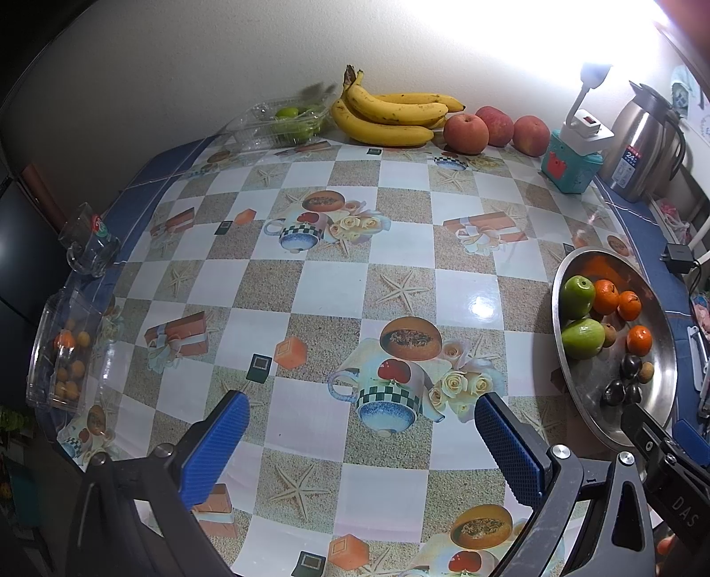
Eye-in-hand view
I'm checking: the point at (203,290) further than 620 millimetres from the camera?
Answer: no
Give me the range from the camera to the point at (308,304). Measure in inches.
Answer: about 10.0 inches
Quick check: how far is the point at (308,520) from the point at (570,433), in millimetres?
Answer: about 240 millimetres
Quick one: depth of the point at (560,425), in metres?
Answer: about 0.182 metres
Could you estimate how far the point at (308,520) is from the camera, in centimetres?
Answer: about 16.5 centimetres
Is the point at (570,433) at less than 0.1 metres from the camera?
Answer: no
